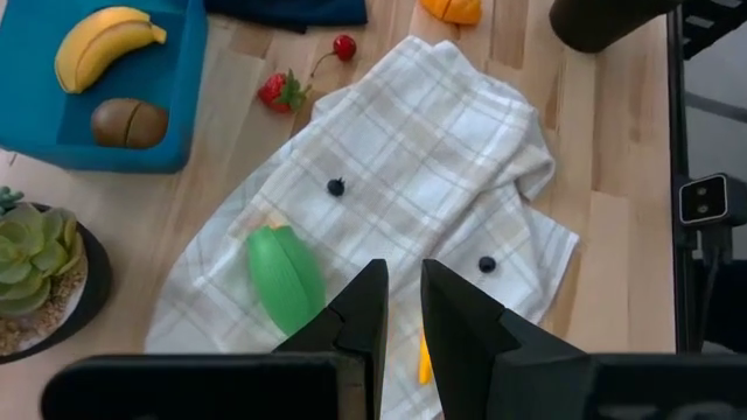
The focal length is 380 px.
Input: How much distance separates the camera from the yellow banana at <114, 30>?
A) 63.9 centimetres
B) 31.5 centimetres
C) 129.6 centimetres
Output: B)
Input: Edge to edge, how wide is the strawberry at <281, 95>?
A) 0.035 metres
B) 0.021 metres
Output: A)
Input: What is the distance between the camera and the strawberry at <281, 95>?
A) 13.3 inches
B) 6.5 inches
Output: A)
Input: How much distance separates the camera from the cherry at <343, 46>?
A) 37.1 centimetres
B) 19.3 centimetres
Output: A)
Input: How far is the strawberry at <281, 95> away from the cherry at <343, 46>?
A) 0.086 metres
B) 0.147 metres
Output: A)
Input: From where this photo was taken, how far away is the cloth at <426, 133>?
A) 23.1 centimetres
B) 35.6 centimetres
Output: B)
